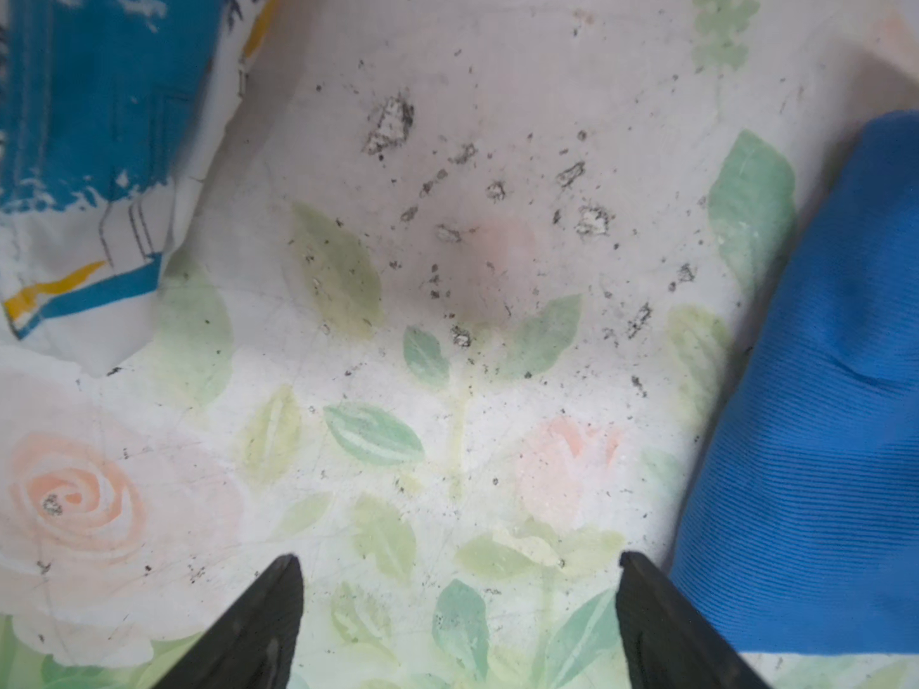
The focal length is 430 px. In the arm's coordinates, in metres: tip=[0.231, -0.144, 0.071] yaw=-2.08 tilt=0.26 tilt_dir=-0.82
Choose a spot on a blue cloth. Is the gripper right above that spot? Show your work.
Blue cloth: at (885, 515)
Spot straight below the gripper: (445, 450)
Offset right in the image ≈ 0.147 m
Offset up in the image ≈ -0.015 m
Image right, in the arm's axes = (cos(yaw), sin(yaw)) = (cos(-2.08), sin(-2.08)) = (-0.487, -0.873)
Image up, in the arm's axes = (-sin(yaw), cos(yaw)) = (0.873, -0.487)
Move = offset right × image right + offset up × image up = 0.147 × (-0.487, -0.873) + (-0.015) × (0.873, -0.487) = (-0.085, -0.121) m
Goal = tip + move = (0.231, -0.144) + (-0.085, -0.121) = (0.146, -0.265) m
Distance to move = √((-0.085)² + (-0.121)²) = 0.148 m
Lined up (within 0.02 m)? 0.148 ≥ 0.02, so no
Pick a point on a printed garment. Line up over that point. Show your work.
Printed garment: at (57, 89)
Spot straight below the gripper: (445, 450)
Offset right in the image ≈ -0.080 m
Offset up in the image ≈ 0.098 m
Image right, in the arm's axes = (cos(yaw), sin(yaw)) = (cos(-2.08), sin(-2.08)) = (-0.487, -0.873)
Image up, in the arm's axes = (-sin(yaw), cos(yaw)) = (0.873, -0.487)
Move = offset right × image right + offset up × image up = -0.080 × (-0.487, -0.873) + 0.098 × (0.873, -0.487) = (0.125, 0.022) m
Goal = tip + move = (0.231, -0.144) + (0.125, 0.022) = (0.356, -0.122) m
Distance to move = √(0.125² + 0.022²) = 0.127 m
Lined up already (within 0.02 m)? 0.127 ≥ 0.02, so no
